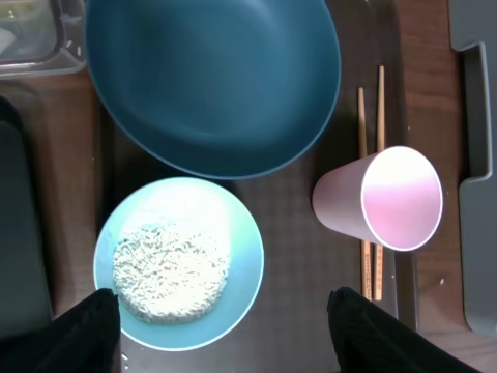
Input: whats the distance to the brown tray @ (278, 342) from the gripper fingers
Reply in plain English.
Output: Looks like 237 mm.
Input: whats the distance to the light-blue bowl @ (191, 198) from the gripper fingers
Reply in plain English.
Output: Looks like 175 mm.
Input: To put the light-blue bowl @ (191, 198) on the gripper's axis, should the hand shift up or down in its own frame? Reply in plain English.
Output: You'd move down.
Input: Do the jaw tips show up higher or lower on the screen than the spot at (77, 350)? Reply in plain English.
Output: In the image, the jaw tips appear higher than the spot at (77, 350).
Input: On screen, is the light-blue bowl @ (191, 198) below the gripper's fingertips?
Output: No.
